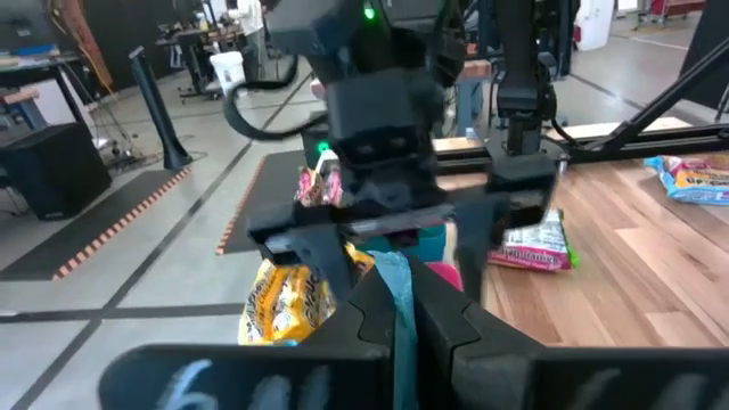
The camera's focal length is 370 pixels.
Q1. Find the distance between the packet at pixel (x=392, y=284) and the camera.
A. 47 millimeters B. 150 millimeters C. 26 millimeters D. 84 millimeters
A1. D

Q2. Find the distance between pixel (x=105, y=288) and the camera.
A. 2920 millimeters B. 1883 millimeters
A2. B

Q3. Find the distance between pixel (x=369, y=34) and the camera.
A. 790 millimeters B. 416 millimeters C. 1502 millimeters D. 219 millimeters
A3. D

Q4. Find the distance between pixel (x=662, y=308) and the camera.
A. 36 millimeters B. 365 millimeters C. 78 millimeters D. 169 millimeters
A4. B

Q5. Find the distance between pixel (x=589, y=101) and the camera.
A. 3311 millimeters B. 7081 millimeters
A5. A

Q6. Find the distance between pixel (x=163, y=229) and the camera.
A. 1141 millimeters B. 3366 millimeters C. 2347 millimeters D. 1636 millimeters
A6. C

